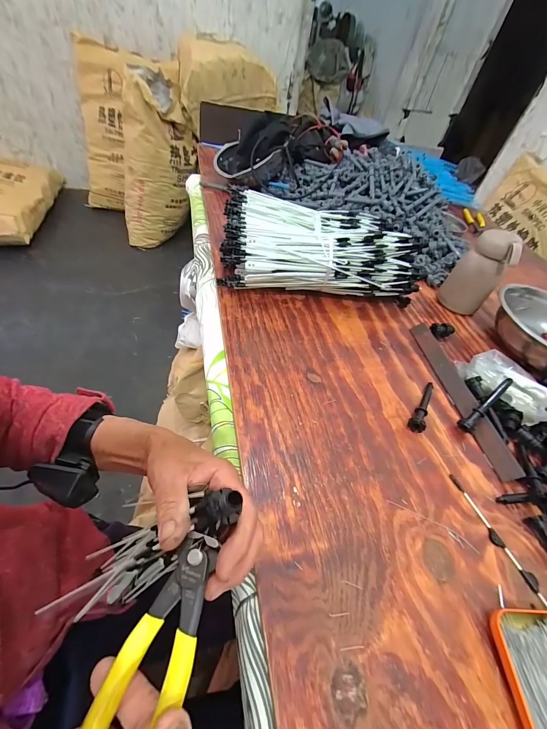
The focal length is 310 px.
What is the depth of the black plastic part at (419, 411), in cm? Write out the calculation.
Opposite edges: (428, 382), (418, 433)
Real size: about 7.0 cm
Size in pixels = sqrt((428 - 418)^2 + (433 - 382)^2) = 52 px
Depth = focal length * real size / size in pixels = 310 * 7.0 / 52 = 41.7 cm
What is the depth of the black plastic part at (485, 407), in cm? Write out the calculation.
Opposite edges: (461, 429), (511, 379)
Real size: about 9.5 cm
Size in pixels = sqrt((511 - 461)^2 + (429 - 379)^2) = 71 px
Depth = focal length * real size / size in pixels = 310 * 9.5 / 71 = 41.5 cm
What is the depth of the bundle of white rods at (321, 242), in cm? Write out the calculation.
Opposite edges: (219, 248), (420, 275)
Real size: about 36.3 cm
Size in pixels = sqrt((420 - 219)^2 + (275 - 248)^2) = 203 px
Depth = focal length * real size / size in pixels = 310 * 36.3 / 203 = 55.4 cm
